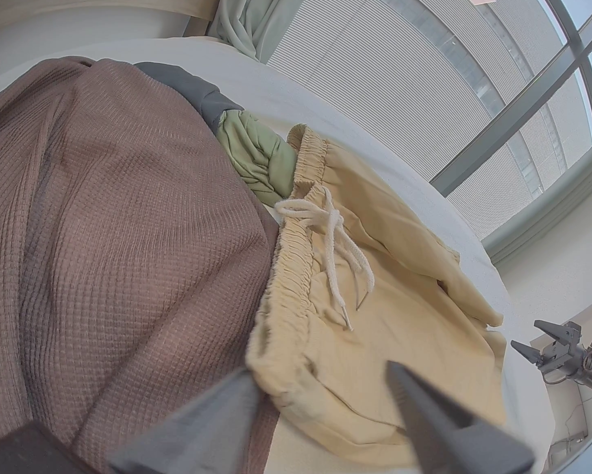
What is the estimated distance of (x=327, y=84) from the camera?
3.174 feet

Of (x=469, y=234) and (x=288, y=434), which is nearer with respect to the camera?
(x=288, y=434)

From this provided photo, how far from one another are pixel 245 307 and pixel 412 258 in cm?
18.1

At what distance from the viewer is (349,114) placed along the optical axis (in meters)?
1.065

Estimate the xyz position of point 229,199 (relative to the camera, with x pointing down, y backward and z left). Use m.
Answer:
(-0.025, -0.139, 0.044)

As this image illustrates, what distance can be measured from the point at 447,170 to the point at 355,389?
1554mm

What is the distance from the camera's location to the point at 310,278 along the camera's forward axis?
5.82 inches

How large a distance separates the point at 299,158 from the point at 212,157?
0.089m

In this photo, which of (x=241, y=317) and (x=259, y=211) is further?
(x=259, y=211)

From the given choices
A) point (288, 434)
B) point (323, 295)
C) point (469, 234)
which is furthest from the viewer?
point (469, 234)

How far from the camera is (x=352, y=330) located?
15.3cm

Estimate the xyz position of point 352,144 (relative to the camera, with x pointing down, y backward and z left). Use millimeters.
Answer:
(-263, -555, -154)

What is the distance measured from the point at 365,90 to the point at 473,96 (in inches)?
26.63

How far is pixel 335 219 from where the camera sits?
0.168 metres

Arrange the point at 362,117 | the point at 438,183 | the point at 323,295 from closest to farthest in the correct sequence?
1. the point at 323,295
2. the point at 362,117
3. the point at 438,183

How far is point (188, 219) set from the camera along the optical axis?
4.19 inches

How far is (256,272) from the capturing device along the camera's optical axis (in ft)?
0.405

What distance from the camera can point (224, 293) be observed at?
0.336ft

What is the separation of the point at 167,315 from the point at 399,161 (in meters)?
1.101

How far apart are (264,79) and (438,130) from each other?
1091mm

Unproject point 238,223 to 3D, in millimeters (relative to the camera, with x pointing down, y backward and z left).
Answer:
(-9, -129, 35)

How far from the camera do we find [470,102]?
0.885m

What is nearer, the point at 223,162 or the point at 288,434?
the point at 288,434
